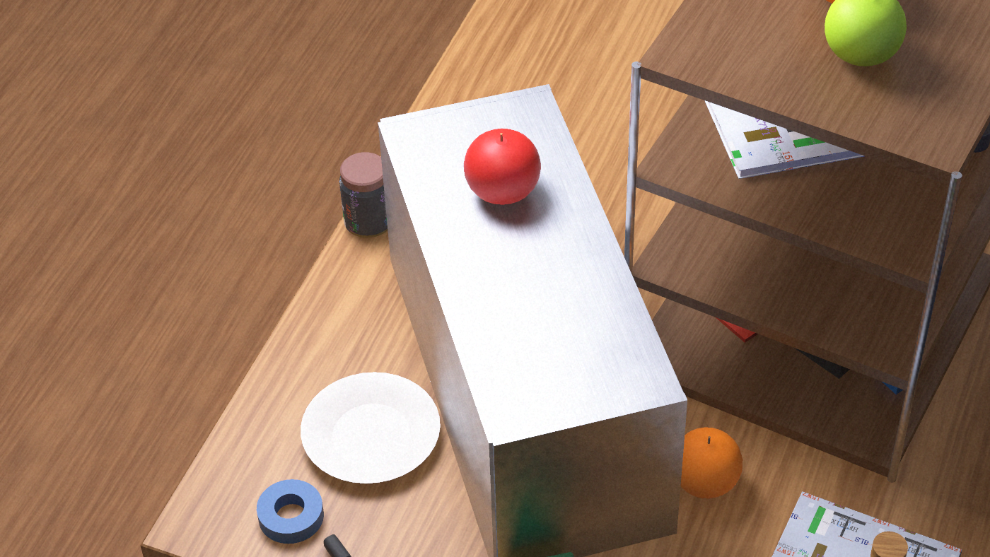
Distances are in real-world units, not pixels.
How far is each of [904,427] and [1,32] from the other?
2.095m

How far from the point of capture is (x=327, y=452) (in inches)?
84.99

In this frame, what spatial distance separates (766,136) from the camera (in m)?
2.019

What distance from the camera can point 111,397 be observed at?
3.010 meters

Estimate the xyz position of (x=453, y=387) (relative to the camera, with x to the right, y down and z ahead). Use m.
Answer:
(-0.043, 0.112, 2.052)

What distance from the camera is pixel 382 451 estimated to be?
2.165m

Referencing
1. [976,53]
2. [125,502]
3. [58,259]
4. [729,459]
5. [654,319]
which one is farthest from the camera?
[58,259]

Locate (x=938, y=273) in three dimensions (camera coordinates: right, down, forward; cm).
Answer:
(41.9, -0.5, 187.7)

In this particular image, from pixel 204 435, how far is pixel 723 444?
3.628 ft

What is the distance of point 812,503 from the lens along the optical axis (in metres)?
2.036

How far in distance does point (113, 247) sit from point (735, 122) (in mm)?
1470

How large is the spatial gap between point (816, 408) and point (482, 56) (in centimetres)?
70.5

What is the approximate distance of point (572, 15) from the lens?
2646 millimetres

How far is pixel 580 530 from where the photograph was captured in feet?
6.678

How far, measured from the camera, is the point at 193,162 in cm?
334.3

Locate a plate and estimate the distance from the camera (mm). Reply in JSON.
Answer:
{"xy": [370, 427], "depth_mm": 2187}

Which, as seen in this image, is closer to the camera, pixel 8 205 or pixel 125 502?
pixel 125 502
